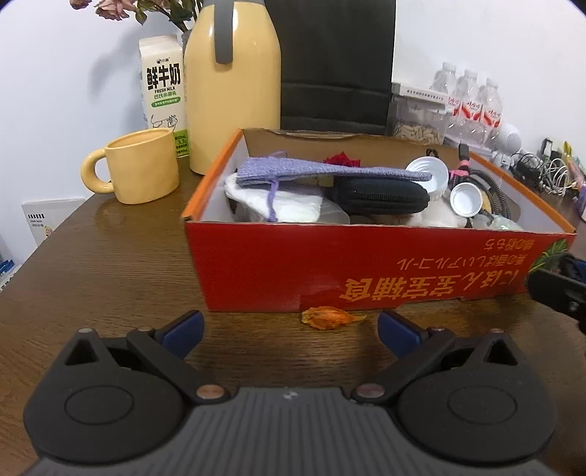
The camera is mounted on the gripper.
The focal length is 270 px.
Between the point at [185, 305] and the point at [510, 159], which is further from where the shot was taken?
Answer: The point at [510, 159] is the more distant one.
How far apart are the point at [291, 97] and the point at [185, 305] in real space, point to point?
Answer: That's roughly 397 mm.
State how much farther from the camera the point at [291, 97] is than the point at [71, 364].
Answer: by 367 mm
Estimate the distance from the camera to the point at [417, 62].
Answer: Depth: 456 mm.
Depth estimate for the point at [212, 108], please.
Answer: Around 306 mm.
